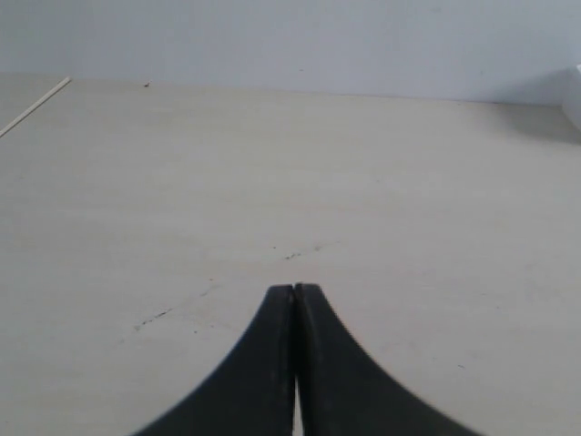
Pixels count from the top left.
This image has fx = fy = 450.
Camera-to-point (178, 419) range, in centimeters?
6.3

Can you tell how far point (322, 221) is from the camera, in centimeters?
42.2

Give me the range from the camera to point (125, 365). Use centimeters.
29.9

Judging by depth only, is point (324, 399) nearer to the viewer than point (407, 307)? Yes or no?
Yes

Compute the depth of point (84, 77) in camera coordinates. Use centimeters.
66.8

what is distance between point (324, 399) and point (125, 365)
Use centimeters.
26.5

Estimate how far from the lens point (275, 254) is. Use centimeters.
38.5

